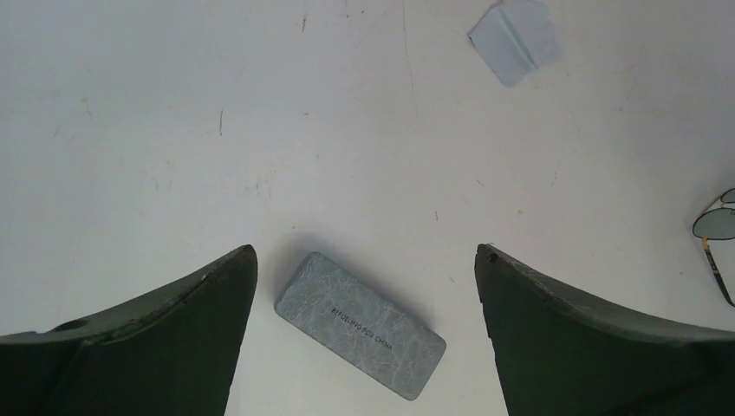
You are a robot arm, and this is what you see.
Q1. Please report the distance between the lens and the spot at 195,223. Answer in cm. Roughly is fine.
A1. ~35 centimetres

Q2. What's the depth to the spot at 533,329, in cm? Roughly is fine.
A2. ~10 centimetres

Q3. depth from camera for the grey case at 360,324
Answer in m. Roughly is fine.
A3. ~0.34 metres

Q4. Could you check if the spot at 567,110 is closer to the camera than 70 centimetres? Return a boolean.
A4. true

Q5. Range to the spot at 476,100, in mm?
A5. ~437 millimetres

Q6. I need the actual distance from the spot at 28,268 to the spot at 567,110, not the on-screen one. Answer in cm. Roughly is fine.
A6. ~59 centimetres

